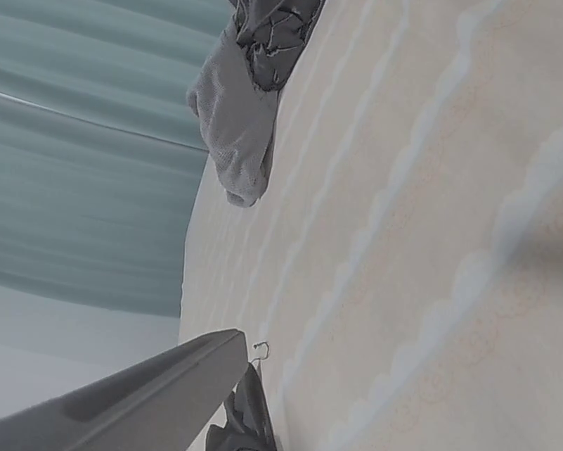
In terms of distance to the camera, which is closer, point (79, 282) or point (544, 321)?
point (544, 321)

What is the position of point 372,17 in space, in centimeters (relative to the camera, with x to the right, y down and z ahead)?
(6.2, -15.8, 24.4)

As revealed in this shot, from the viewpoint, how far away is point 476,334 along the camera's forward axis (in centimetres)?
12.0

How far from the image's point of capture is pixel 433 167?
156mm

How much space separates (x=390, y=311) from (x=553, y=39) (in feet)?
0.469

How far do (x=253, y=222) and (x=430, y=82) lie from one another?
0.351 meters

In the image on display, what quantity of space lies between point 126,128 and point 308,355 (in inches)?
71.38

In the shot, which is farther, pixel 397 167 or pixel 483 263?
pixel 397 167

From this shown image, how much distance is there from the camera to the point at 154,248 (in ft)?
7.947

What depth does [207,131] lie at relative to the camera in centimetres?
47.4

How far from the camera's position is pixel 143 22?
1.446 m

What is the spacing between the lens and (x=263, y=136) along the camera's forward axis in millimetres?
465

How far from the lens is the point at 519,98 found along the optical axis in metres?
0.109

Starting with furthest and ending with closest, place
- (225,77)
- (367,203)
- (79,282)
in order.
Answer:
(79,282)
(225,77)
(367,203)

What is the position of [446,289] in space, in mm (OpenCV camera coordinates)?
(65, 28, 139)

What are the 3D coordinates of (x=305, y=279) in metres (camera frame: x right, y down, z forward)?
(0.018, 0.042, 0.292)

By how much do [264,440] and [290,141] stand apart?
294 millimetres

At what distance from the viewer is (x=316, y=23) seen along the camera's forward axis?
15.80 inches

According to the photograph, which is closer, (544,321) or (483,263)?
(544,321)

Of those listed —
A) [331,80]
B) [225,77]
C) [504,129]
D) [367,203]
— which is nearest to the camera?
[504,129]

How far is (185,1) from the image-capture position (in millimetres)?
1393

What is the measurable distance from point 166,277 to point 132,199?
2.346 ft

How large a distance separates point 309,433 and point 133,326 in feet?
9.505
